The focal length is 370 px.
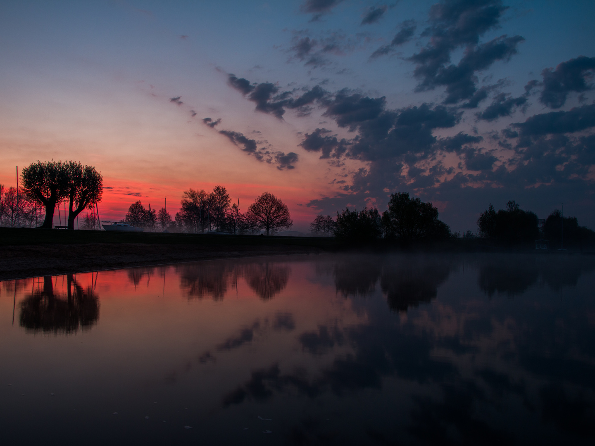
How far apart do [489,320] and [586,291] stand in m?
10.3

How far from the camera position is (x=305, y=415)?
449 cm

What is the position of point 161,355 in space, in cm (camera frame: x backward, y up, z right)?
(-649, -234, -240)

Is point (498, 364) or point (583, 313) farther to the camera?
point (583, 313)

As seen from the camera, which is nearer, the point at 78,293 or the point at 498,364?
the point at 498,364

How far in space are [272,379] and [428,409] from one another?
2163 millimetres

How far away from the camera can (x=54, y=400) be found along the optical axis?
4582mm

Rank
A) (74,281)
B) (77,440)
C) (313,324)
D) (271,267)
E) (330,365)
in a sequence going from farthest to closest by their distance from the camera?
(271,267)
(74,281)
(313,324)
(330,365)
(77,440)

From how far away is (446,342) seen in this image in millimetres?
7871

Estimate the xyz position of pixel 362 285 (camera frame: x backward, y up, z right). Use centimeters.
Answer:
(-1744, -291, 300)

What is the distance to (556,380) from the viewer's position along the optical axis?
596 centimetres

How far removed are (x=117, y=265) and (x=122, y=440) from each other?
21569 mm

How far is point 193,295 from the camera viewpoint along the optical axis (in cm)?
1297

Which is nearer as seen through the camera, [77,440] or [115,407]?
[77,440]

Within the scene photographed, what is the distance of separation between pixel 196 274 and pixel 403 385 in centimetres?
1576

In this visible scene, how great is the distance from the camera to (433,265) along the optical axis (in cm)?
3453

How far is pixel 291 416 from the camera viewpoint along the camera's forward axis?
443 centimetres

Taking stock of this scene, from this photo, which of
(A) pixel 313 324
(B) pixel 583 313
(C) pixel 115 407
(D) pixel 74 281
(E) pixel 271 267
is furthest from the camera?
(E) pixel 271 267

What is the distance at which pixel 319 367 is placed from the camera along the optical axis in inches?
242

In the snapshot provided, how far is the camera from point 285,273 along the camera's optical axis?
2278cm

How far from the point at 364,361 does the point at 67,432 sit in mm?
4457

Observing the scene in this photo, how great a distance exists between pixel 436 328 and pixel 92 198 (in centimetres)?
5624

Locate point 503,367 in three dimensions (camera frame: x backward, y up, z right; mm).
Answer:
(-6464, -2463, 3482)
